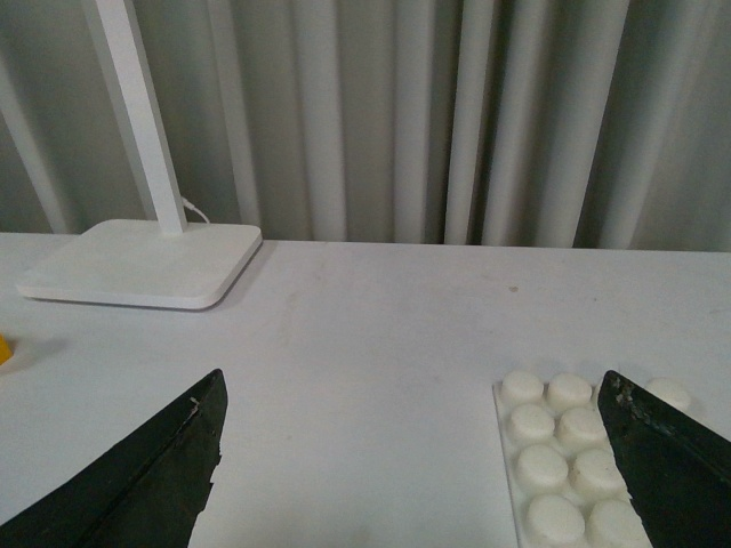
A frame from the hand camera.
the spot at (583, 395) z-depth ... 12.0 inches.
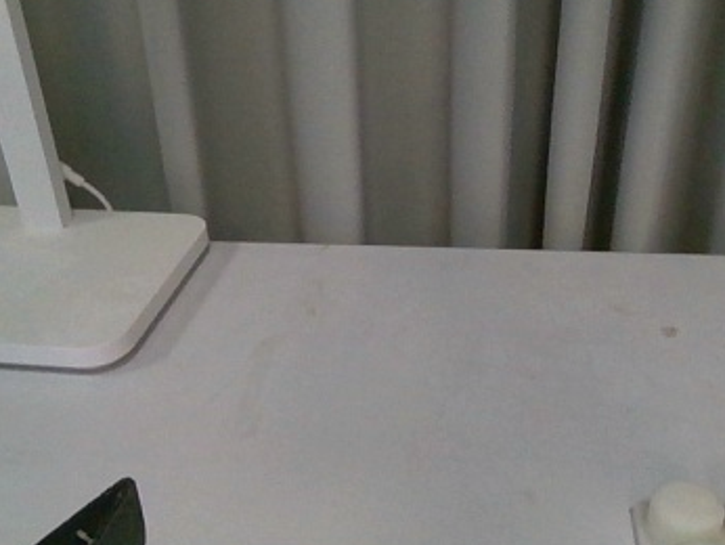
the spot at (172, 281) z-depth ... 19.1 inches.
